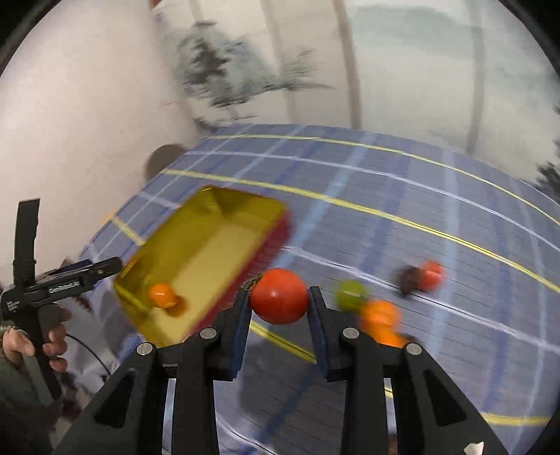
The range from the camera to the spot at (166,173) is 57.5 centimetres.
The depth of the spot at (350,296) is 19.2 centimetres.
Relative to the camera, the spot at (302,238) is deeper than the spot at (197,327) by 10.3 centimetres.
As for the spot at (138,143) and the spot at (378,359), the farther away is the spot at (138,143).
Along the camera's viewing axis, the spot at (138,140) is 131.4 centimetres out.
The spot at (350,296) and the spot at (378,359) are 13.9 centimetres apart.
